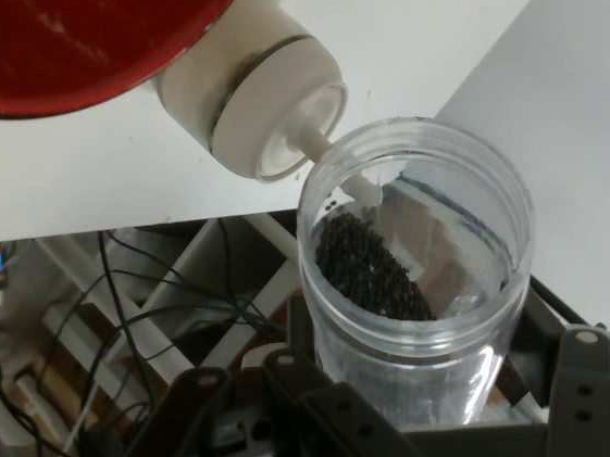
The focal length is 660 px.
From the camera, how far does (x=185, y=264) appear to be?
145.6 cm

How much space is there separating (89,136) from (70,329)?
146.3 centimetres

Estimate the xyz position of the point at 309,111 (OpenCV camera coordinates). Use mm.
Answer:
(2, -59, 331)

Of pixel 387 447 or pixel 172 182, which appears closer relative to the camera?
pixel 387 447

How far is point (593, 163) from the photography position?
1.072 meters

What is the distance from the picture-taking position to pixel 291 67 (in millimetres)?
315

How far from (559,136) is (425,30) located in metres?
0.571

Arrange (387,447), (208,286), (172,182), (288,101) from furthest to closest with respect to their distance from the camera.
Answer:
(208,286) > (172,182) > (288,101) > (387,447)

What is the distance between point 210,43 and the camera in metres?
0.320

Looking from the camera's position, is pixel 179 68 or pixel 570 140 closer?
pixel 179 68

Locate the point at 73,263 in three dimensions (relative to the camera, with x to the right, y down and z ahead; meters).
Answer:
(-0.329, 0.050, 0.939)

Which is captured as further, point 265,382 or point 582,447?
point 265,382

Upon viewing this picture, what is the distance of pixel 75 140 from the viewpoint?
13.49 inches

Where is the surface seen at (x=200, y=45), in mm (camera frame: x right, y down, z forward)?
(-50, -89, 322)

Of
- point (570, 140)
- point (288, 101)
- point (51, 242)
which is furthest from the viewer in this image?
point (570, 140)

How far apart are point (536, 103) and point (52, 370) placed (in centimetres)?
133.7

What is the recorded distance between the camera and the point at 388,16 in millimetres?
523

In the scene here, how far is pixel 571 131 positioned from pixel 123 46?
97.1cm

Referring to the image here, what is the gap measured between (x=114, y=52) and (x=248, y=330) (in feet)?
3.916

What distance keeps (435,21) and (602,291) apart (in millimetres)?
723

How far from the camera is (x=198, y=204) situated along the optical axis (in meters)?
0.506

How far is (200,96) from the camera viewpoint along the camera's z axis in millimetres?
325

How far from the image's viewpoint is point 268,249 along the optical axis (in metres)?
1.607
